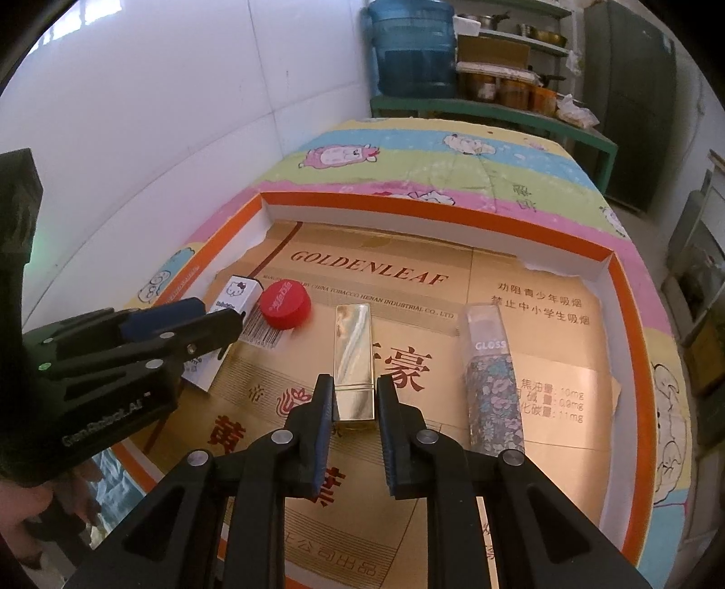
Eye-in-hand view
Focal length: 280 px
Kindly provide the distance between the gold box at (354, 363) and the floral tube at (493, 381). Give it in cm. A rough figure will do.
around 6 cm
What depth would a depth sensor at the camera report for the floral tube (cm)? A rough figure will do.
around 11 cm
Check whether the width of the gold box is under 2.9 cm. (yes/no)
yes
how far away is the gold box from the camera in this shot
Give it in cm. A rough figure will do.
around 12 cm
